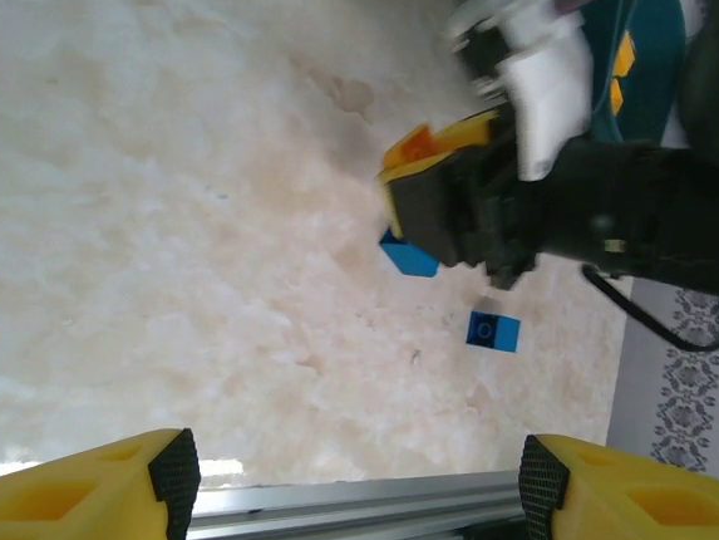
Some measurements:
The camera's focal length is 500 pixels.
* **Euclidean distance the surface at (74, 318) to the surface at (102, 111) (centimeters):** 10.4
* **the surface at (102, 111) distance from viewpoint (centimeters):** 24.5
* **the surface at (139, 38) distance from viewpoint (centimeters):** 25.4
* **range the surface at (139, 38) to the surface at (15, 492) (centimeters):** 25.0
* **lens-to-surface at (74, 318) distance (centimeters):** 24.3
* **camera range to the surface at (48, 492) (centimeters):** 7.0
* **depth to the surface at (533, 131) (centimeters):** 21.1
